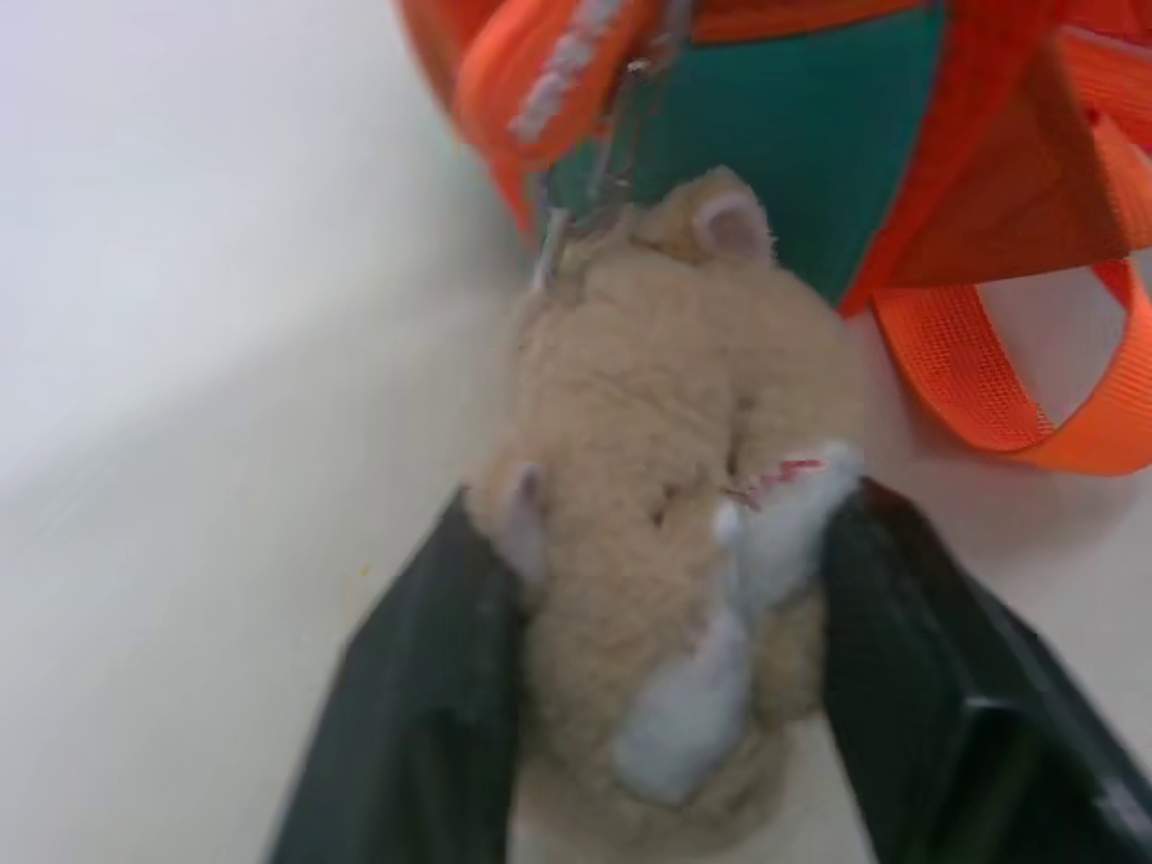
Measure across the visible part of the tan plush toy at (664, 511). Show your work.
Actual size ≈ 3.9 cm
Endpoints: (473, 476), (824, 541)
Size in pixels = √((824 − 473)² + (541 − 476)²) = 357 px
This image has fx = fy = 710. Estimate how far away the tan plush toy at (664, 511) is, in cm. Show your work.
Distance = focal length × actual size ÷ size in pixels = 710 × 3.9 ÷ 357 = 7.8 cm
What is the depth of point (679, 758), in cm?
7.2
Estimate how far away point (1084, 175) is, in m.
0.097
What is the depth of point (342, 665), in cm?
6.5
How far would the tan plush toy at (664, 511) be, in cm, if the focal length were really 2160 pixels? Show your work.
Distance = focal length × actual size ÷ size in pixels = 2160 × 3.9 ÷ 357 = 23.6 cm
